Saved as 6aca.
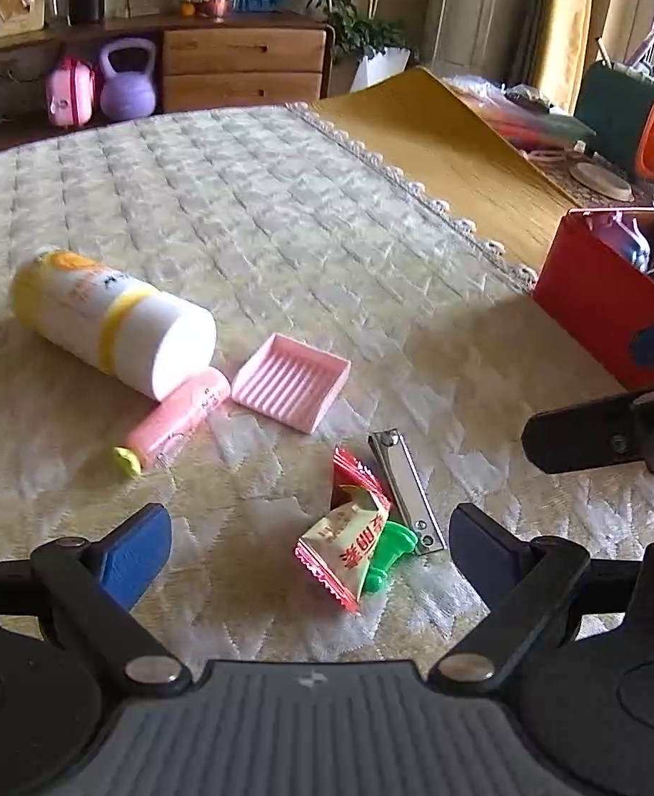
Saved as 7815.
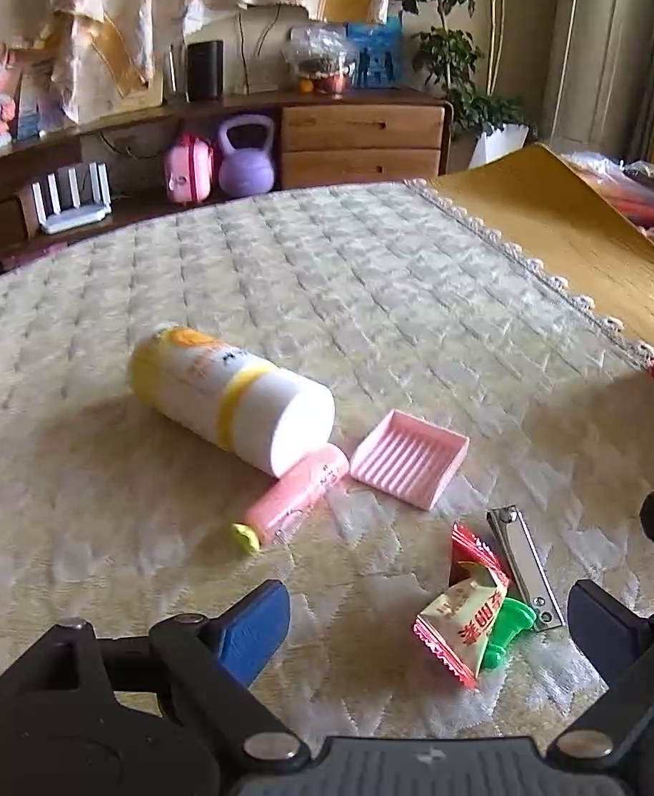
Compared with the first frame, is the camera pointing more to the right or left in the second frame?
left
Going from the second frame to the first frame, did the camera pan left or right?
right
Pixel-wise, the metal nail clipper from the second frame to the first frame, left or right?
left
